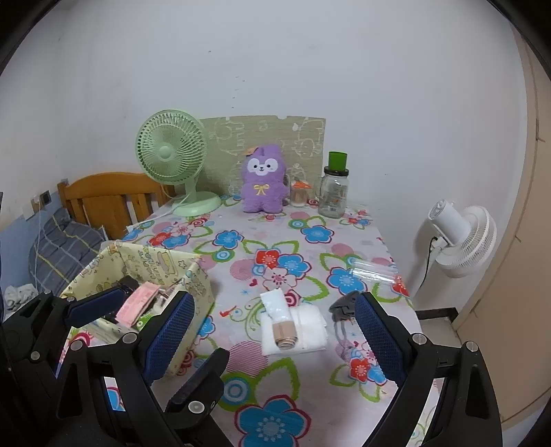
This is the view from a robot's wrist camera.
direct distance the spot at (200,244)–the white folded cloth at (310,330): 0.327 m
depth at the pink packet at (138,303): 0.264 m
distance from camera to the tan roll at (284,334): 0.239 m
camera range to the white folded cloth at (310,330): 0.265 m
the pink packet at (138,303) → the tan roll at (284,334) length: 0.221 m
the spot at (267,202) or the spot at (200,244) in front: the spot at (200,244)
